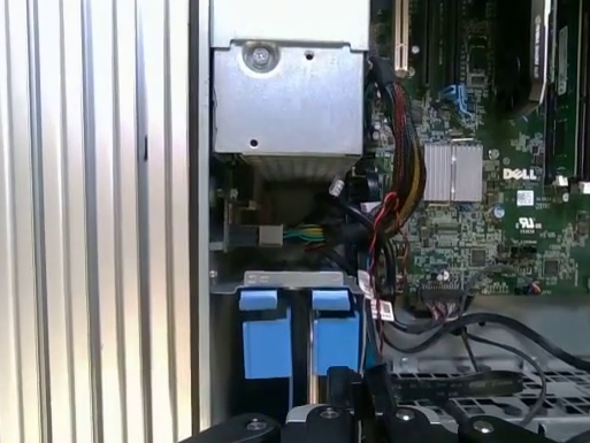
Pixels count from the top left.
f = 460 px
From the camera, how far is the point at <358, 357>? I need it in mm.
I'd say 202 mm.
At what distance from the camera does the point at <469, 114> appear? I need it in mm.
336 mm or so.
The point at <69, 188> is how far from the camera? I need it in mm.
348 mm.
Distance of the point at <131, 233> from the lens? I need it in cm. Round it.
Roughly 35 cm.
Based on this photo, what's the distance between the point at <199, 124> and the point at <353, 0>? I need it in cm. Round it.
Looks like 8 cm.
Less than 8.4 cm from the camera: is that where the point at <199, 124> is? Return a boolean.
False
